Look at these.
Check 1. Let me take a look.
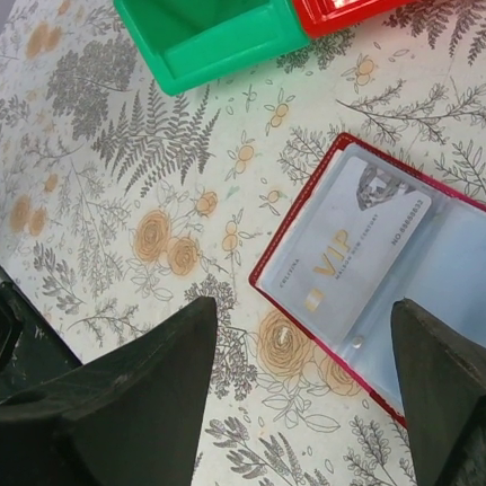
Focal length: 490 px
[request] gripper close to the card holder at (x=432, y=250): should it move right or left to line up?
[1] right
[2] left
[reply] [1] right
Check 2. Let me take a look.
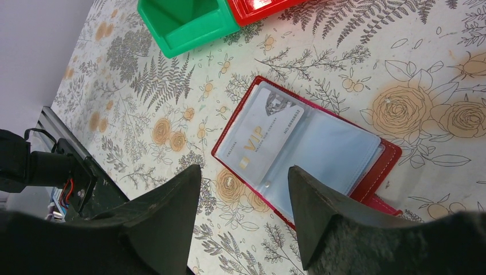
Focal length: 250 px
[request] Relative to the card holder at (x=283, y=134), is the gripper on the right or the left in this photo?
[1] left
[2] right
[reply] [1] left
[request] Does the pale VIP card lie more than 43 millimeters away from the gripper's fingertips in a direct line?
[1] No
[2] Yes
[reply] [2] Yes
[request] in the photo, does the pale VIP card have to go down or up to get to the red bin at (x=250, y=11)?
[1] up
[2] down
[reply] [1] up
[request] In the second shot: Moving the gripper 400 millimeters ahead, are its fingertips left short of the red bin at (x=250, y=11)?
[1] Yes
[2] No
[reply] [2] No
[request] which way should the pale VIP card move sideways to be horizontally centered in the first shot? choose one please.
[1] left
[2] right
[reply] [1] left
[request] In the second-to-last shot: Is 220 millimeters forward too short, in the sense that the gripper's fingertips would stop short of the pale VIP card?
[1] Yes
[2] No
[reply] [2] No
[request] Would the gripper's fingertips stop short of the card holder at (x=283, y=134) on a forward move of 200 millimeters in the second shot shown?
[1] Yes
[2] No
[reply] [2] No
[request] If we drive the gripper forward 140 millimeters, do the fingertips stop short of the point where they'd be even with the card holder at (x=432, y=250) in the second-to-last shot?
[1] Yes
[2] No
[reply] [2] No
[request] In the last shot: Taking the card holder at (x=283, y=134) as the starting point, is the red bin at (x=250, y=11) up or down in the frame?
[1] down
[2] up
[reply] [2] up
